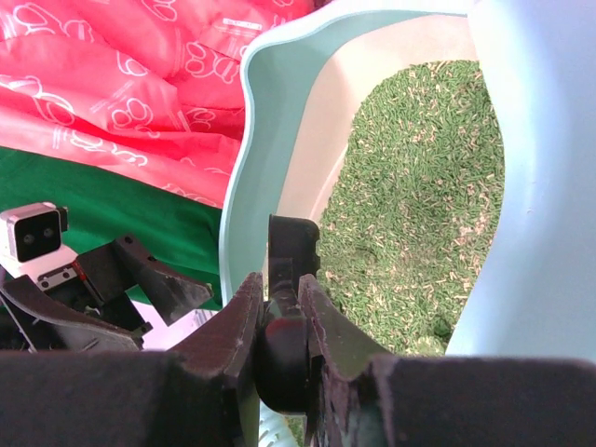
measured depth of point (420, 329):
0.35 m
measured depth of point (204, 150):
0.45 m
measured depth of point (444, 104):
0.35 m
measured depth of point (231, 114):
0.47 m
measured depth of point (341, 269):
0.43 m
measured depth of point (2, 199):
0.44 m
